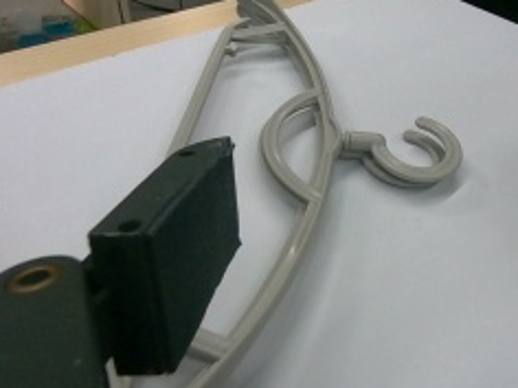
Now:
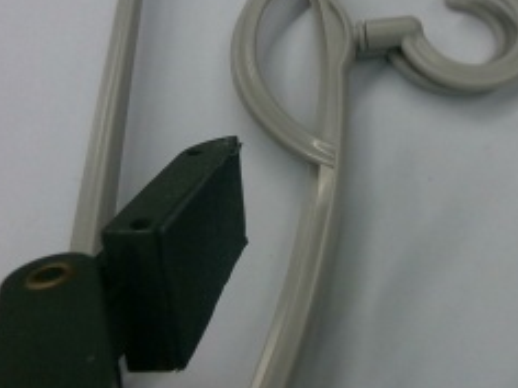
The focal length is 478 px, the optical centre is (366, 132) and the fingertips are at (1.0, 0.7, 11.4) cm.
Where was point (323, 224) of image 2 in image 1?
[305, 233]
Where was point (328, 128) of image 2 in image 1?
[317, 183]
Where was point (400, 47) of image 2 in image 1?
[370, 151]
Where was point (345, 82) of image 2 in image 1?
[332, 164]
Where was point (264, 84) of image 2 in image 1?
[280, 156]
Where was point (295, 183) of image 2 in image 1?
[287, 219]
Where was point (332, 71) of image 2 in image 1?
[325, 155]
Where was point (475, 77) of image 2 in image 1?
[417, 173]
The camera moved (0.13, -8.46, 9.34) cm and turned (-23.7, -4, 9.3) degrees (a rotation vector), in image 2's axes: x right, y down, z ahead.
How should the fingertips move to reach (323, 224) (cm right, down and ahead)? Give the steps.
Match in image 1: (305, 233)
Lens distortion: small
Corrected for the turn = (305, 233) rotated by (23.7, 4, -9.3) degrees = (340, 39)
Disparity in y = 39 - 224 = -185 px
Pixels from centre = 39 - 132 = -93 px
Depth = (focal length * move down - pixels from centre * move ahead) / disparity = (478 * (-8.46) - (-93) * 9.34) / (-185) = (-4043.88 - (-868.62)) / (-185) = -3175.26 / (-185) = 17.2 cm
Right of the camera = (x - centre x) * depth / focal length = (323 - 366) * 17.2 / 478 = -1.5 cm
Down from the camera = (y - centre y) * depth / focal length = (224 - 132) * 17.2 / 478 = 3.3 cm
From the fingertips = (right, down, depth) - fingertips = (-1.5, 3.3, 17.2) - (1.0, 0.7, 11.4) = (-2.5, 2.6, 5.8) cm
Between the fingers? no
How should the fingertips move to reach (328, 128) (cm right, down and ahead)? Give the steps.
Match in image 1: (317, 183)
Lens distortion: small
Corrected for the turn = (317, 183) rotated by (23.7, 4, -9.3) degrees = (342, -14)
Disparity in y = -14 - 128 = -142 px
Pixels from centre = -14 - 132 = -146 px
Depth = (focal length * move down - pixels from centre * move ahead) / disparity = (478 * (-8.46) - (-146) * 9.34) / (-142) = (-4043.88 - (-1363.64)) / (-142) = -2680.24 / (-142) = 18.9 cm
Right of the camera = (x - centre x) * depth / focal length = (328 - 366) * 18.9 / 478 = -1.5 cm
Down from the camera = (y - centre y) * depth / focal length = (128 - 132) * 18.9 / 478 = -0.2 cm
From the fingertips = (right, down, depth) - fingertips = (-1.5, -0.2, 18.9) - (1.0, 0.7, 11.4) = (-2.5, -0.9, 7.5) cm
Between the fingers? no
